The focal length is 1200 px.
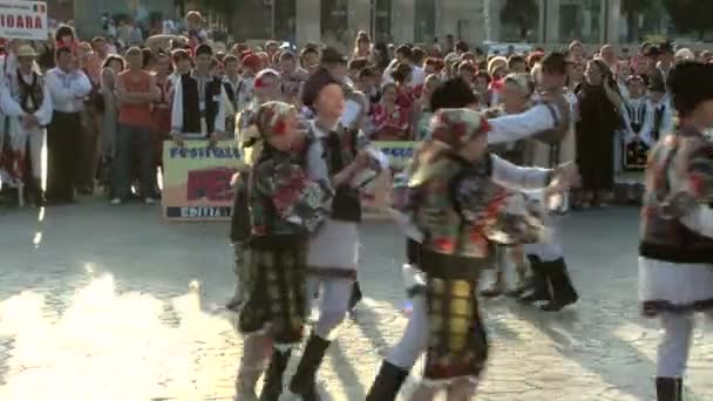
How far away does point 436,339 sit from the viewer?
4.93 meters

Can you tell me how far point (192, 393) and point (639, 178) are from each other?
9.44m

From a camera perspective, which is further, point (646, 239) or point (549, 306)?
point (549, 306)

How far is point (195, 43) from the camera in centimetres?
2064

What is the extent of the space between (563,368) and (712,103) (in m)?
2.13

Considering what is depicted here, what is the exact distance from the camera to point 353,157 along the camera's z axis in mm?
6117

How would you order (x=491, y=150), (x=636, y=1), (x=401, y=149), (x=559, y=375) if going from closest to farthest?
1. (x=559, y=375)
2. (x=491, y=150)
3. (x=401, y=149)
4. (x=636, y=1)

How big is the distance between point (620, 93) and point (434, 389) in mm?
10012

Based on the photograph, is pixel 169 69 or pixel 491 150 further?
pixel 169 69

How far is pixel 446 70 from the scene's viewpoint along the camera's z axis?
15570 millimetres

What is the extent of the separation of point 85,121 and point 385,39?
31.5 m

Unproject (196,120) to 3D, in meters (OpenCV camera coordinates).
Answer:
(-1.71, -0.86, 12.83)

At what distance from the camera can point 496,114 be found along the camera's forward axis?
8.45m

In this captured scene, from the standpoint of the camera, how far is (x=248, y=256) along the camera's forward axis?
5.83 meters

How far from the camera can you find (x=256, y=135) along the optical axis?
227 inches

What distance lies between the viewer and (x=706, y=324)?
796cm

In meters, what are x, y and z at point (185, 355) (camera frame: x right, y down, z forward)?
(-1.00, 0.91, 7.07)

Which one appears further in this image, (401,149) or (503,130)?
(401,149)

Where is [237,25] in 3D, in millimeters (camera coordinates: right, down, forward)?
(-5063, -7457, 51156)

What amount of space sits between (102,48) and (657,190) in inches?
569

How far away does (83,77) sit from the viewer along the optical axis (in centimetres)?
1385

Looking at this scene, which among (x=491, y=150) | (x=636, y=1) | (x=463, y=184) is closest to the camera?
(x=463, y=184)

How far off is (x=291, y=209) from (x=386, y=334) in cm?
225
